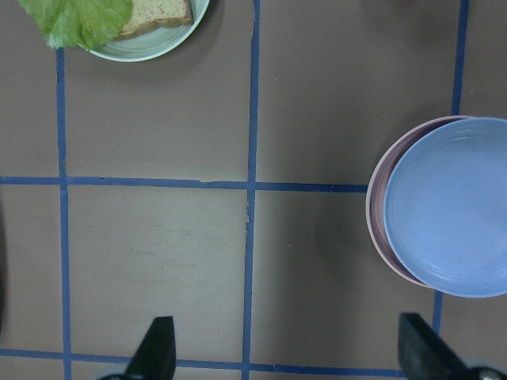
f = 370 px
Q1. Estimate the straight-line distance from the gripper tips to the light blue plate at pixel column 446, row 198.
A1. around 14 in

